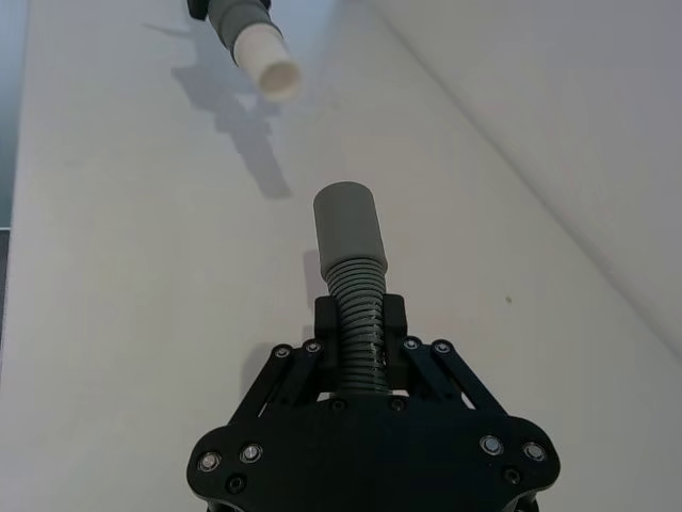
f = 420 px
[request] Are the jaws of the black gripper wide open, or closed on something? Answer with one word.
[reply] Closed
[request] Hey, which is nearer the camera, point 103,388 or point 580,171?
[reply] point 103,388
[request] From the camera's point of view, which is nearer: point 37,293 or point 305,205?
[reply] point 37,293
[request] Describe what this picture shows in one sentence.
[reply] A black robotic gripper holds a grey ribbed hose with a smooth cuff over a pale surface, while another grey piece with a white tubular end is partly visible at the top.
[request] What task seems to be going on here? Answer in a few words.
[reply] Possibly joining two hose or tube ends
[request] How long would a straight line from the spot at 346,224 to point 550,67 be, in inches?
[reply] 16.7 inches
